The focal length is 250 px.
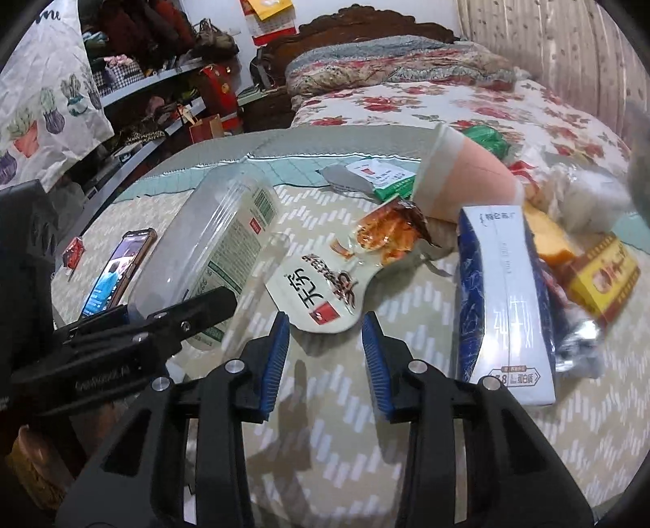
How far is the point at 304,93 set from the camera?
42.28 inches

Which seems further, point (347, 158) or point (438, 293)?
point (347, 158)

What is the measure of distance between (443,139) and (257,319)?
0.175 m

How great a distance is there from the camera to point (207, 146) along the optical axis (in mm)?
518

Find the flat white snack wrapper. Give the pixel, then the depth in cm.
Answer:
(325,293), 16.4 cm

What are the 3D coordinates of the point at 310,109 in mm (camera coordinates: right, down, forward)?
(-57, -581, 837)

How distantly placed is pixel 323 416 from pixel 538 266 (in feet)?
0.470

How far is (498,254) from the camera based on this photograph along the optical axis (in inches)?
4.26

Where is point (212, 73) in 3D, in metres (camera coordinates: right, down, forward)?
(-0.846, -1.408, 1.342)

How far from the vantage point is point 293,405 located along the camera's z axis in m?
0.125

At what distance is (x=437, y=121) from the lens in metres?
0.570

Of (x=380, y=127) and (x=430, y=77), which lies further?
(x=430, y=77)

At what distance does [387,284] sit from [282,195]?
0.162 m

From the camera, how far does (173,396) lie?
5.9cm

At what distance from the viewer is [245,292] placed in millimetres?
186

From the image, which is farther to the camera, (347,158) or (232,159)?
(232,159)

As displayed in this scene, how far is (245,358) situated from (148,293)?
0.076 meters

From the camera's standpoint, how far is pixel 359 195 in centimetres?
24.4
